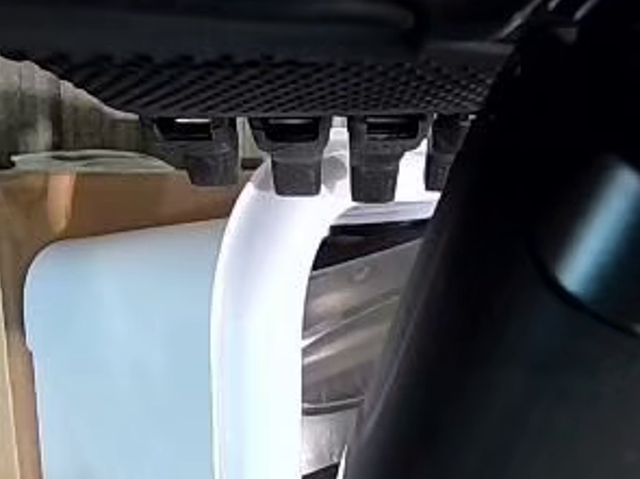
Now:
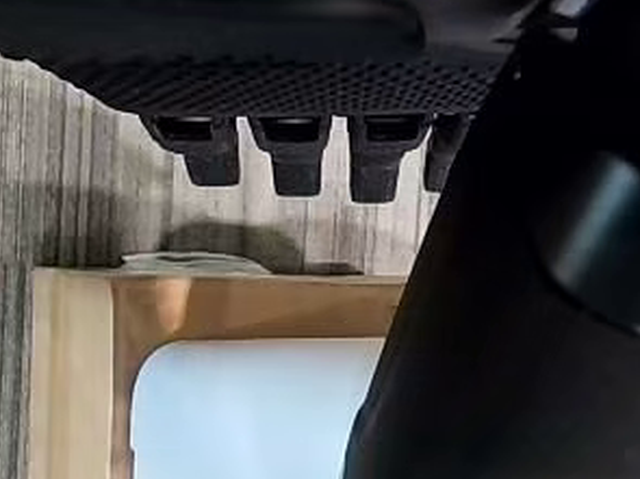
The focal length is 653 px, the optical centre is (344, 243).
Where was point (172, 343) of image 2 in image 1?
[58, 241]
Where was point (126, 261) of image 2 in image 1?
[16, 161]
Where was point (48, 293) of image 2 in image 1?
out of view
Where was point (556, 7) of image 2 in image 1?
on the gripper
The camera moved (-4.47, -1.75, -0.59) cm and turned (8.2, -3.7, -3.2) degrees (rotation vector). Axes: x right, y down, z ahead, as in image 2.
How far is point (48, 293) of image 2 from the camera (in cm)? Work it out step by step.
Match in image 1: out of view, so can't triangulate
Depth ≈ 54.2 cm
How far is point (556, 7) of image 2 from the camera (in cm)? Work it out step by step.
Match in image 1: it moves with the camera, so can't triangulate
Depth ≈ 5.6 cm
